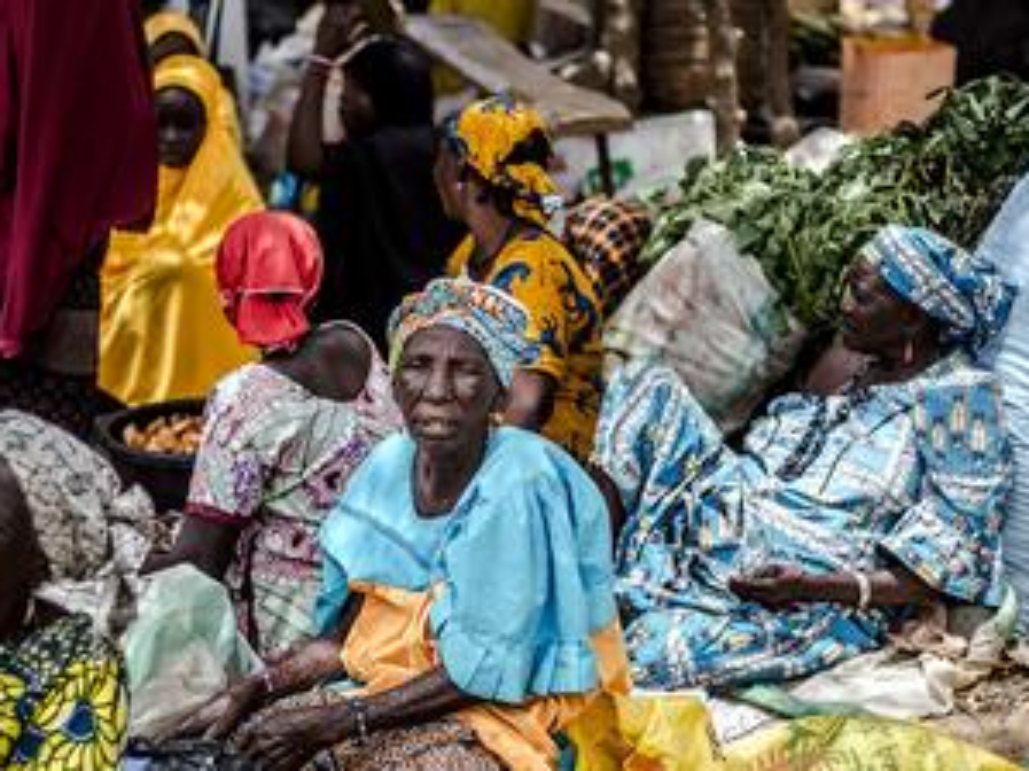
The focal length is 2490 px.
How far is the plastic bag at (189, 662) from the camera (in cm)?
517.6
